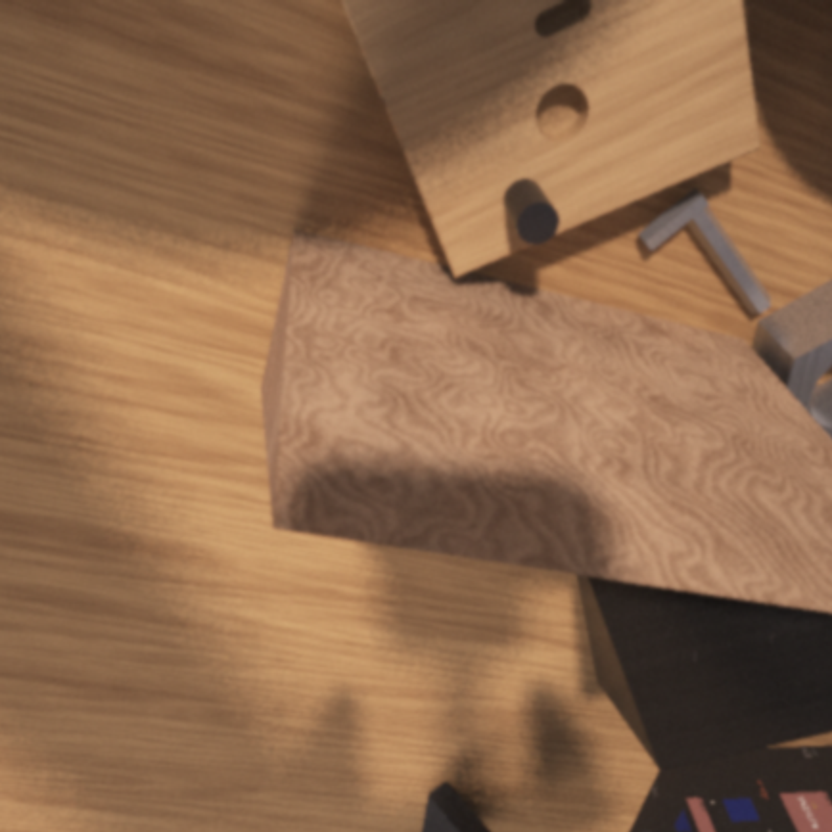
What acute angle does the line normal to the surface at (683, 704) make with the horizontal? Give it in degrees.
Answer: 0 deg
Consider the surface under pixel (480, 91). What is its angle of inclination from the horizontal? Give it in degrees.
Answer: 0 deg
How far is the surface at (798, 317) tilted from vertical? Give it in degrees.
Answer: 0 deg
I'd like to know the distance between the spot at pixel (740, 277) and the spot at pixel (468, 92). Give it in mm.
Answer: 85 mm
